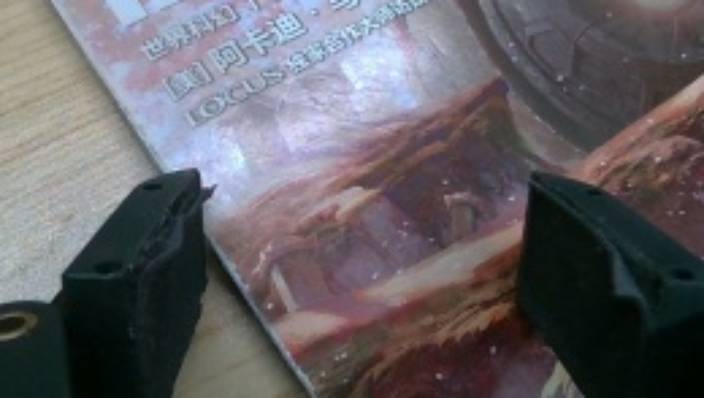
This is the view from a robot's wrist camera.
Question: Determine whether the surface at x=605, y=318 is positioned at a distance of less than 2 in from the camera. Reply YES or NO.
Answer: NO.

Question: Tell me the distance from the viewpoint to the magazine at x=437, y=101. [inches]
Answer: Roughly 4.3 in.

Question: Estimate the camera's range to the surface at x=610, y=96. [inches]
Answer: Roughly 4.5 in.

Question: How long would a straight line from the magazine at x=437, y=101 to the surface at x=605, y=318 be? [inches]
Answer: Roughly 2.0 in.

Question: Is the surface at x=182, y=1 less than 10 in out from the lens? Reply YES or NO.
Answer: YES.

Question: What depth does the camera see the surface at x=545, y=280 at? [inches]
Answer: Roughly 3.4 in.

